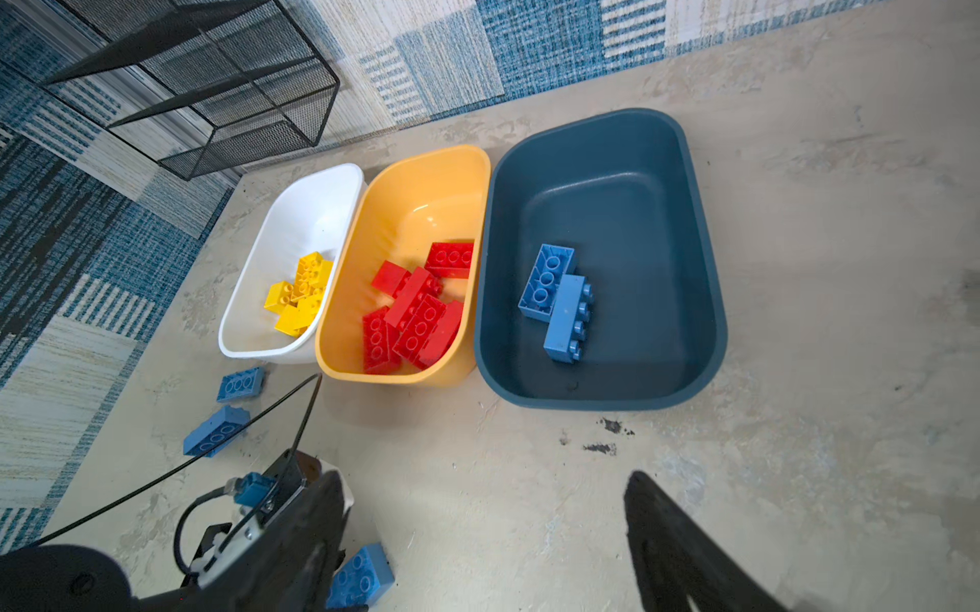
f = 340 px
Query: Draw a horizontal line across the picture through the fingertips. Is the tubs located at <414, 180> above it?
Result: yes
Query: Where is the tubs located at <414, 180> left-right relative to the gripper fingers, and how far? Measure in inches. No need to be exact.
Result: 3 in left
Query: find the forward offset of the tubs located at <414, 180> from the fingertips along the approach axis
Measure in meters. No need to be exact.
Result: 0.37 m
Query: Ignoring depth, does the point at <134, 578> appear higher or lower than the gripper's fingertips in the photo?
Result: lower
